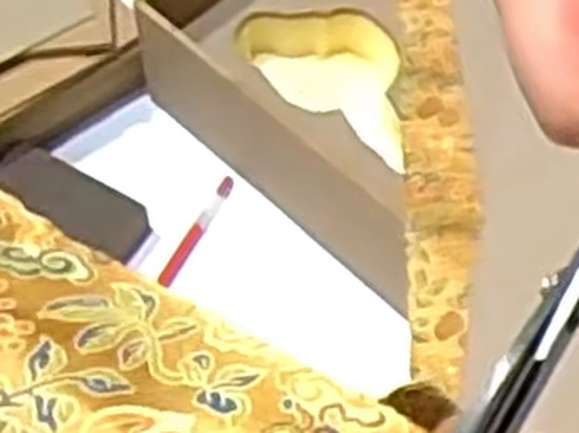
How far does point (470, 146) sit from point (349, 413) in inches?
18.06

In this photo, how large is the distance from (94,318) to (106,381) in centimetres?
1.8

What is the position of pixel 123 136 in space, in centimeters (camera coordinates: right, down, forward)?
(-10.9, -5.2, 80.3)

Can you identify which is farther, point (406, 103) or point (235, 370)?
point (406, 103)

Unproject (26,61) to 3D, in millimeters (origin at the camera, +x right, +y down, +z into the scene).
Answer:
(-161, -95, 749)

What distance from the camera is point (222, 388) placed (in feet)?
0.77

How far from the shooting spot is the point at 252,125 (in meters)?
0.71

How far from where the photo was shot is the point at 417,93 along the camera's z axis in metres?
0.69

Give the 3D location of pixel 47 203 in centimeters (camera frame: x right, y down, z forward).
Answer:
(-14.6, -0.8, 73.8)

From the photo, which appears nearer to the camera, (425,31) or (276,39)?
(425,31)

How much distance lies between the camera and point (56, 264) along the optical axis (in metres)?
0.26

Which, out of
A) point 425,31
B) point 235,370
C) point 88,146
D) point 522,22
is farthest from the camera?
point 88,146

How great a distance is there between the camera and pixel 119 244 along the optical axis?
29.51 inches

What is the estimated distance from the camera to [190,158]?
0.79 m

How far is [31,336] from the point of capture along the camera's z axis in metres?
0.23

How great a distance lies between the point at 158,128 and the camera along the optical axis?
2.657 ft

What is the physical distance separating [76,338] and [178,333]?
20mm

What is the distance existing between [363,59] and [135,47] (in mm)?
154

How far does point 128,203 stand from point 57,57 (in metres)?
0.10

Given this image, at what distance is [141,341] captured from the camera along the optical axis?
0.788 feet

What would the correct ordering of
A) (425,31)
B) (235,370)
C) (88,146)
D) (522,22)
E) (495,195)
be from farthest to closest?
(88,146) > (425,31) > (495,195) > (522,22) > (235,370)

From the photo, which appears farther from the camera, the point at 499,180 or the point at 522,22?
the point at 499,180

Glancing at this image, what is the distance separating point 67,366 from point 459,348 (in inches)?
15.63
